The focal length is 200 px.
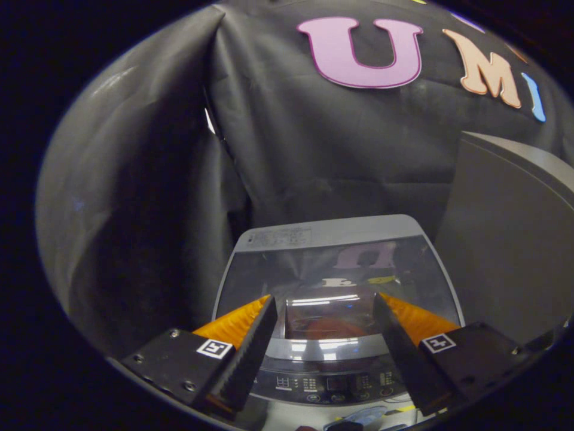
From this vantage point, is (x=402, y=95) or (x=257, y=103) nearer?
(x=402, y=95)

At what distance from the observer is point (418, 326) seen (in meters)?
0.07

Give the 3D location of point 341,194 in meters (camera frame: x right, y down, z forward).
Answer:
(0.131, -0.060, 0.458)

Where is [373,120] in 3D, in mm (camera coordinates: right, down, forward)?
(177, -247, 355)

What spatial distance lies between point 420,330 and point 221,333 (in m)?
0.11

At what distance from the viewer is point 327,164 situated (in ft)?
1.44

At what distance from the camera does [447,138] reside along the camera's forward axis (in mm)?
320

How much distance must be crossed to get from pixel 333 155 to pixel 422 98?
0.28m

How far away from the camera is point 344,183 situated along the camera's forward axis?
0.45 m

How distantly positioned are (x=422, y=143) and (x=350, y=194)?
23.3 cm

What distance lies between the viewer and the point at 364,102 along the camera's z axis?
1.107ft

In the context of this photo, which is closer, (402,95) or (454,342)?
(454,342)

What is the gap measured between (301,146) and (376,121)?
185 millimetres

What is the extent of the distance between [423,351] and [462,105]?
564mm

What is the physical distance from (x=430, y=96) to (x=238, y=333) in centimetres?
55.9

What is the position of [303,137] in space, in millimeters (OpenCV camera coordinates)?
(30, -206, 419)

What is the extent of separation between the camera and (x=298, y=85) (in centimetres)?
35.2

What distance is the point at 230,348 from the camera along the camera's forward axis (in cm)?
7.0

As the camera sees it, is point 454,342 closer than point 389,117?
Yes

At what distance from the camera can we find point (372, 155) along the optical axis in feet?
1.31

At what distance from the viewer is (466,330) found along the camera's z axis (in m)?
0.05
